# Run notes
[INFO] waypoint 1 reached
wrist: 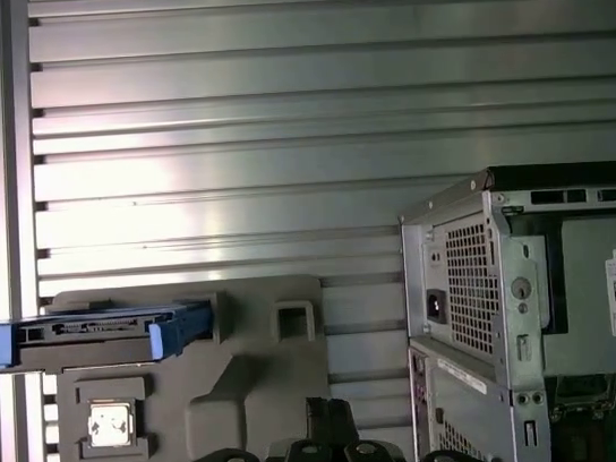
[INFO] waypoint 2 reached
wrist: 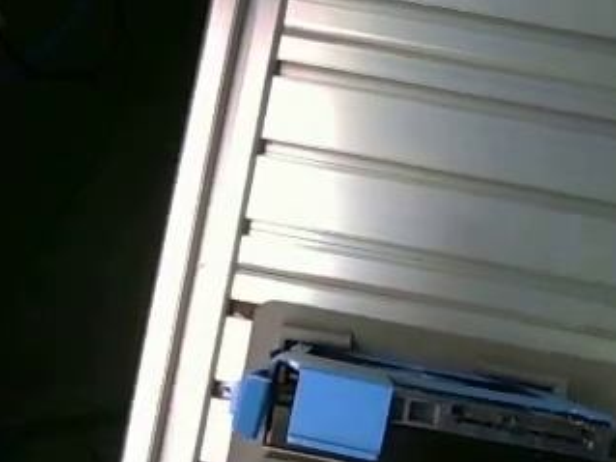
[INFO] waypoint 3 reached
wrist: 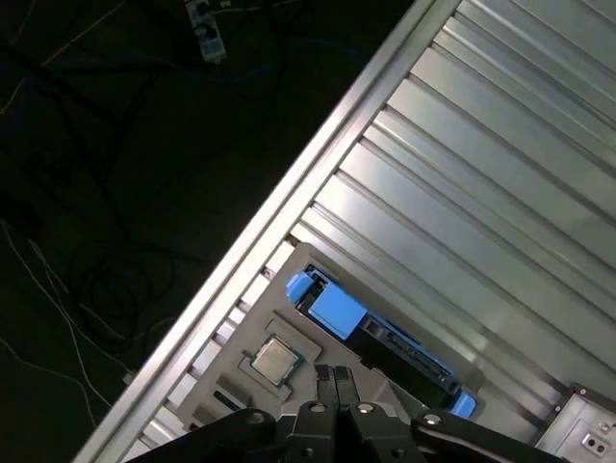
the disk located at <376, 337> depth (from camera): 21.2 cm
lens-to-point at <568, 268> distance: 36.5 cm
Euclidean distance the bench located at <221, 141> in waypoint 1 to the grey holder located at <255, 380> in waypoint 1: 20.0 cm
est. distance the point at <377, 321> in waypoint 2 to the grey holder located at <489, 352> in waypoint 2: 5.5 cm
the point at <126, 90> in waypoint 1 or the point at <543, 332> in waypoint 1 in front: the point at <543, 332> in waypoint 1
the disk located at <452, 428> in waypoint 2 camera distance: 20.9 cm
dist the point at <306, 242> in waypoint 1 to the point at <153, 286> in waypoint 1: 13.1 cm
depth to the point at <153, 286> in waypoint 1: 36.3 cm
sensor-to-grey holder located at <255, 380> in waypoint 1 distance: 35.7 cm
